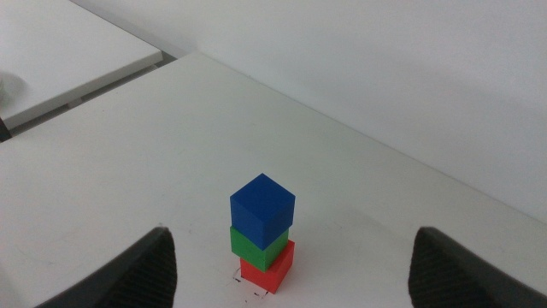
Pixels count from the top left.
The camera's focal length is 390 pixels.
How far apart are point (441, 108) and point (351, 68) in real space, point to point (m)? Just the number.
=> 0.161
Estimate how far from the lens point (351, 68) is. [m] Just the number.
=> 0.662
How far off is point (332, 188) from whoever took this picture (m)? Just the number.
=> 0.616
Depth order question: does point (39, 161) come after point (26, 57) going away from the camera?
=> no
